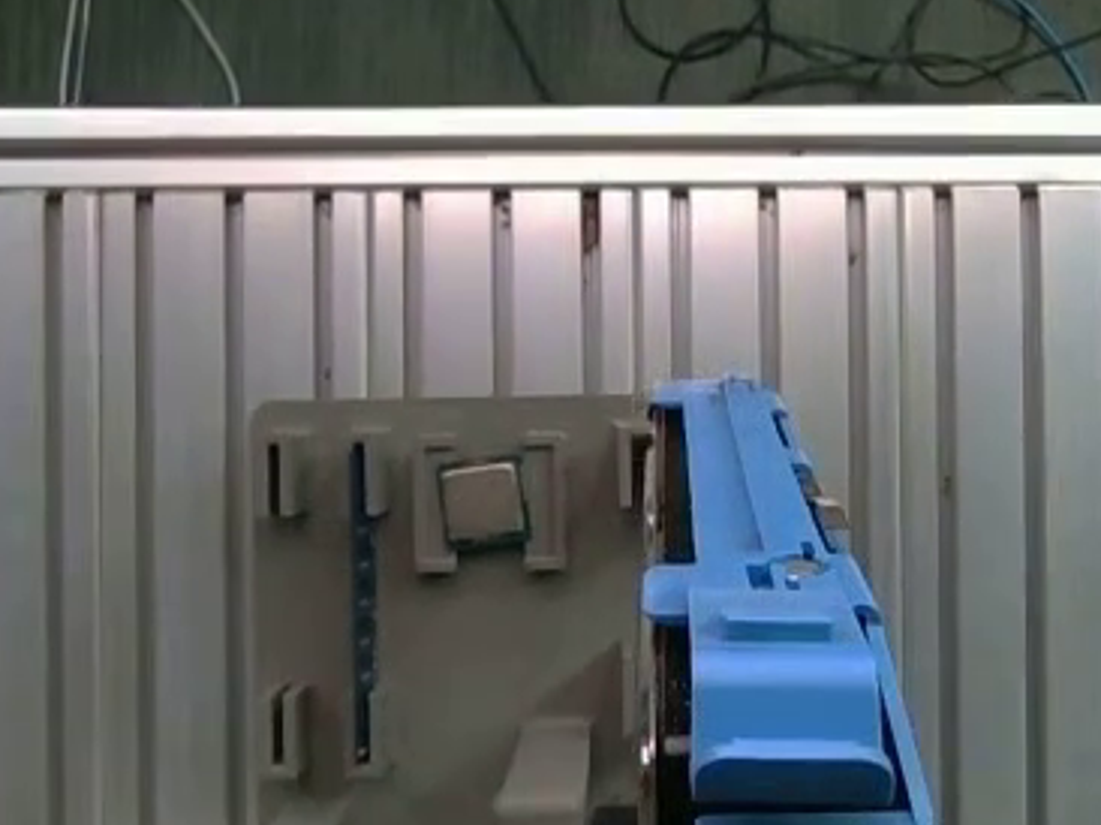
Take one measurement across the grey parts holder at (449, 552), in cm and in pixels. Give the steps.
True size ≈ 16.3 cm
Opposite edges: (254, 653), (624, 653)
Size in pixels = 624 - 254 = 370 px
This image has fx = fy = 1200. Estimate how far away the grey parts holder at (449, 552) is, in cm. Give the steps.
Distance = focal length · true size / size in pixels = 1200 · 16.3 / 370 = 52.9 cm
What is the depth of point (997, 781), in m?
0.540
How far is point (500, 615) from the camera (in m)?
0.526
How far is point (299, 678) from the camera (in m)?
0.524
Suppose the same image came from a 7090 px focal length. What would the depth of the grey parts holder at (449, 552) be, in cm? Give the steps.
Distance = focal length · true size / size in pixels = 7090 · 16.3 / 370 = 312.3 cm
